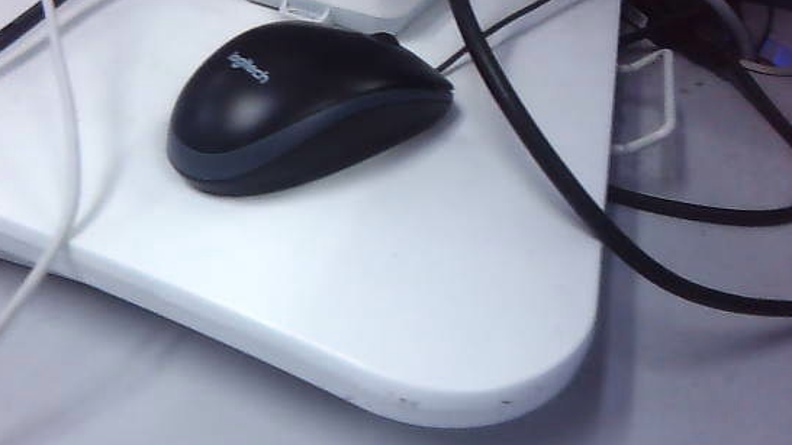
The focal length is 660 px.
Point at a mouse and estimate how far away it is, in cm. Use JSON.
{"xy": [305, 102], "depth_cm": 20.7}
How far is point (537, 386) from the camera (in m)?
0.171
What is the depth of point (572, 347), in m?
0.178
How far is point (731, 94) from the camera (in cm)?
39.8
